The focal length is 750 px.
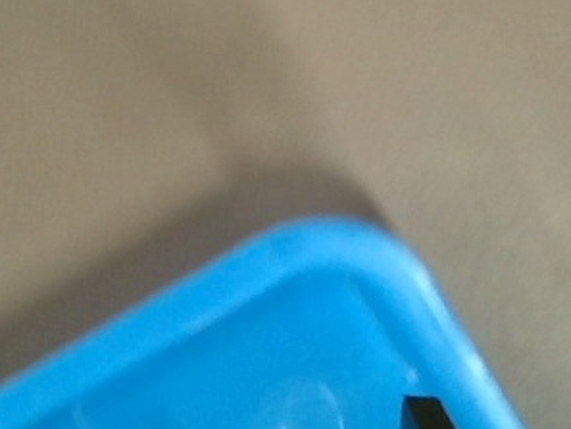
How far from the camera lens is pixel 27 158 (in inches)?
9.44

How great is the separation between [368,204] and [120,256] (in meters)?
0.085

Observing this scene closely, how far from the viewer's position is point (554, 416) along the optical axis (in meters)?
0.272

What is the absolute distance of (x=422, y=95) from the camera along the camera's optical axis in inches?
9.33

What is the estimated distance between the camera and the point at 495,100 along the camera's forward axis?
0.782 feet

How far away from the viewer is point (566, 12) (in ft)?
0.756

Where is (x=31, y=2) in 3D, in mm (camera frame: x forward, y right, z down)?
(225, -80, -67)

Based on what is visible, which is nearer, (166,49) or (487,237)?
(166,49)

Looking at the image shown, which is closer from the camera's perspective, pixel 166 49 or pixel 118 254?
pixel 166 49

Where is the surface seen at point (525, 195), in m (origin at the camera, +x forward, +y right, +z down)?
(0.248, 0.077, -0.007)

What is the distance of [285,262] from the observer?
0.716 feet

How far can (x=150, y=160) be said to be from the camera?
0.241 meters

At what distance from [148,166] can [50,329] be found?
6.9 cm

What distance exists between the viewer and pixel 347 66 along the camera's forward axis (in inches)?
9.20

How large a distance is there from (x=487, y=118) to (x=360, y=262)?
0.065m

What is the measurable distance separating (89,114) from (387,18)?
0.099m

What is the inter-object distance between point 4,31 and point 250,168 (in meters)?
0.090

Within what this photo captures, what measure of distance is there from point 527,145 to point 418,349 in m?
0.073

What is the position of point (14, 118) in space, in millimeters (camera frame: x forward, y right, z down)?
(236, -89, -31)

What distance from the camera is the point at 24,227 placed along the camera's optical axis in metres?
0.247
